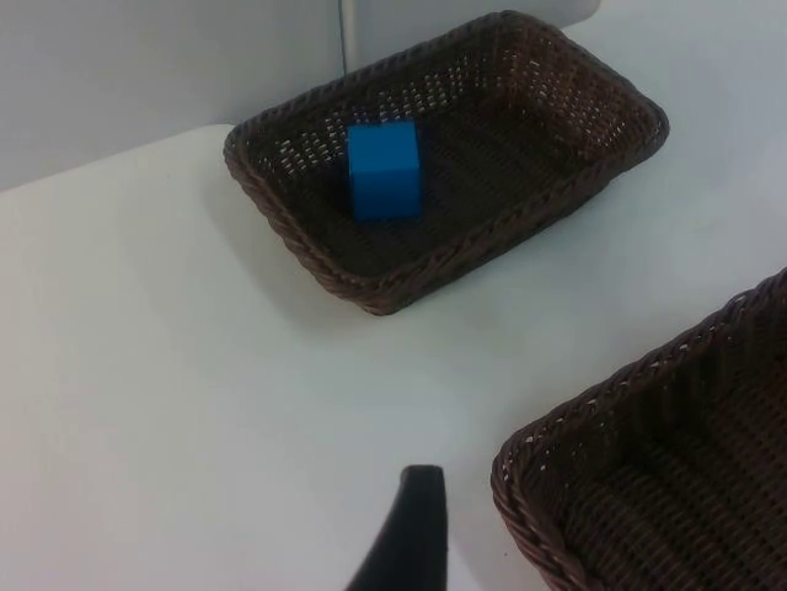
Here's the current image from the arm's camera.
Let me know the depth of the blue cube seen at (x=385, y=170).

20.8 in.

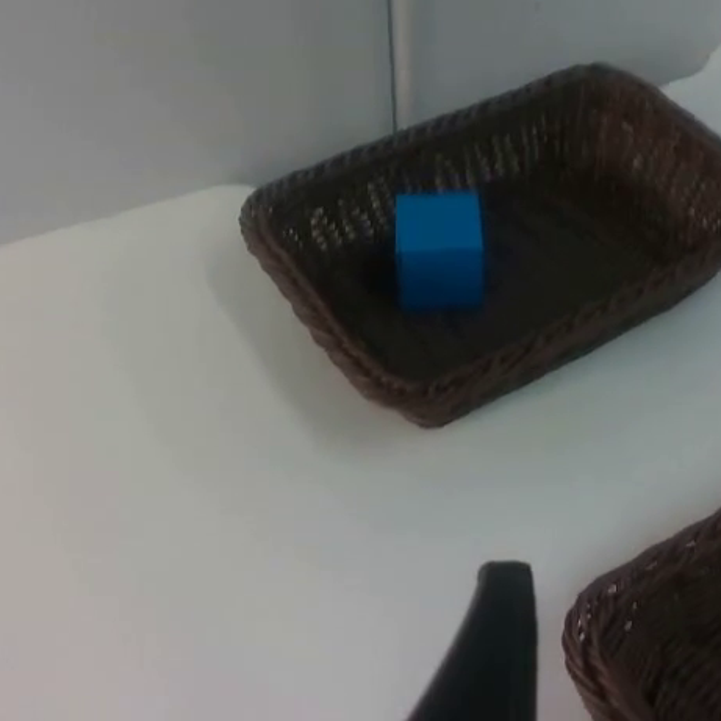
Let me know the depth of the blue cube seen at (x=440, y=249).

21.3 in.

